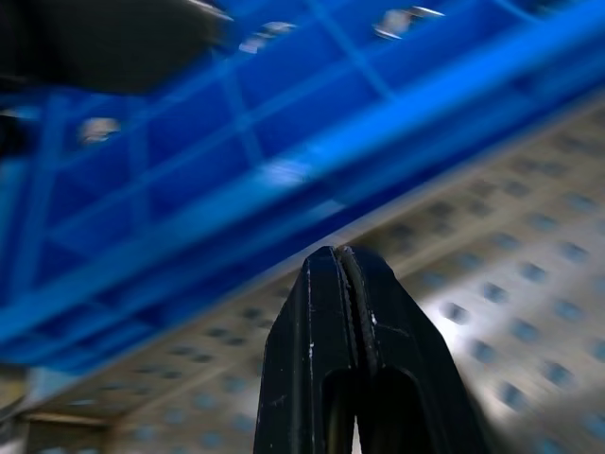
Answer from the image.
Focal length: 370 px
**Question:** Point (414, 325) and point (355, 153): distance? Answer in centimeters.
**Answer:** about 7.3 cm

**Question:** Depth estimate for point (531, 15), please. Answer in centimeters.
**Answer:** about 14.9 cm

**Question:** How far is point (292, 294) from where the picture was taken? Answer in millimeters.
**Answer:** about 77 mm

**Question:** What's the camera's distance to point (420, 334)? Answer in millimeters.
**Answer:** about 64 mm

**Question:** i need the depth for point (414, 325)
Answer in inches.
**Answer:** about 2.6 in

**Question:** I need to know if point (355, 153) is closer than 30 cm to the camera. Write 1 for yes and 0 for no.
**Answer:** 1

